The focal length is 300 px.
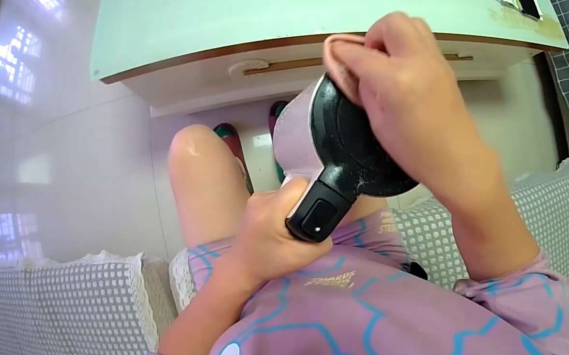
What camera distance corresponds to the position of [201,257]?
1.536 ft

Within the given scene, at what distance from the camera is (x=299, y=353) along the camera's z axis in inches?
8.26

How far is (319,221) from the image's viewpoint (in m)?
0.233

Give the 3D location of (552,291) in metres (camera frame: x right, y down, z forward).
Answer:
(0.245, 0.114, 0.178)

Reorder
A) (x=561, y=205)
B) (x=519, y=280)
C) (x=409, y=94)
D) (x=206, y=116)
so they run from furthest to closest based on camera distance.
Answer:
(x=206, y=116)
(x=561, y=205)
(x=519, y=280)
(x=409, y=94)

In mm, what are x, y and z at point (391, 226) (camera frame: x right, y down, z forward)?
(187, 89, 495)

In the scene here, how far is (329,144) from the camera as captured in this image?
9.28 inches

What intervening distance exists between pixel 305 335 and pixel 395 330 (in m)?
0.077

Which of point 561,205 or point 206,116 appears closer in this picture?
point 561,205

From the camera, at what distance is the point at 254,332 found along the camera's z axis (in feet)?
0.791

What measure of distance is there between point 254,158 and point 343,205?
70.7 cm

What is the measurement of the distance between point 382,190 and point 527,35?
712mm

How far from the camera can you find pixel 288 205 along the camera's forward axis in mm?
254

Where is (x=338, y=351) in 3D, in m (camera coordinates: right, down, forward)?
(0.038, 0.142, 0.208)

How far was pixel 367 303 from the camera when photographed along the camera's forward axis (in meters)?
0.254

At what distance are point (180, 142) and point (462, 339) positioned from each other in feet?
1.462

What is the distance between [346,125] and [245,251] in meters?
0.146

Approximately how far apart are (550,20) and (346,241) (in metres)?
0.875

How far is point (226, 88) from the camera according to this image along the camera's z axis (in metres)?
0.840

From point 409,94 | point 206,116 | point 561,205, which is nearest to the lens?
point 409,94

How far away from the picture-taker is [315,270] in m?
0.358

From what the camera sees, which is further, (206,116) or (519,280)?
(206,116)
